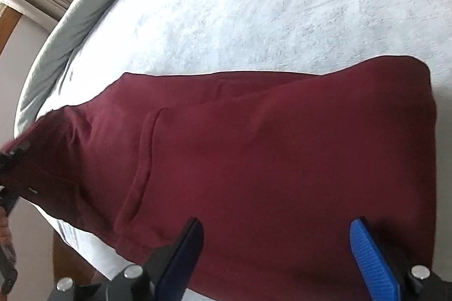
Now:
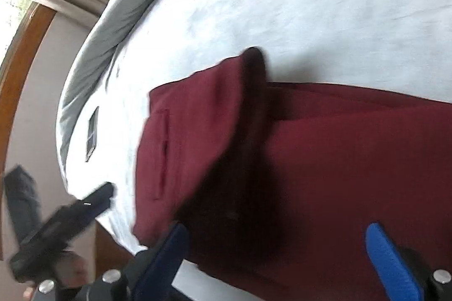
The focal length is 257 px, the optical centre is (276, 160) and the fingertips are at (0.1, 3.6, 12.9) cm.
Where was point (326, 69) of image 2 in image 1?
[239, 59]
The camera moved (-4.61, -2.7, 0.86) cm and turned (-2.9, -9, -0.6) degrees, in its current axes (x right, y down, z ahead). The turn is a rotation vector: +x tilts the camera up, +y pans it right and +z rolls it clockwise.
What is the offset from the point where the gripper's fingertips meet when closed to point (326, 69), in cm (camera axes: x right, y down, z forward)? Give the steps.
Same point in image 1: (239, 59)
Lens distortion: too large to triangulate
Depth: about 23.3 cm
Right of the camera: about 4.8 cm
Down from the camera: about -8.8 cm
Offset = (right, down, depth) - fingertips = (4.8, -8.8, 23.3) - (0.1, 3.6, 12.9) = (4.7, -12.4, 10.4) cm
Would closing now pinch that exact spot? no
